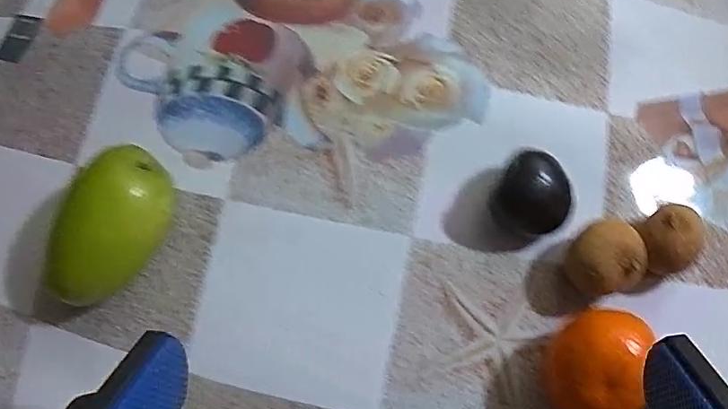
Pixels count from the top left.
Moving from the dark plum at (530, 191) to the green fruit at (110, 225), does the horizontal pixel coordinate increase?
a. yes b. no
b
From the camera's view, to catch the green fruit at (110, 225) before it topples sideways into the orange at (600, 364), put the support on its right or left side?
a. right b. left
a
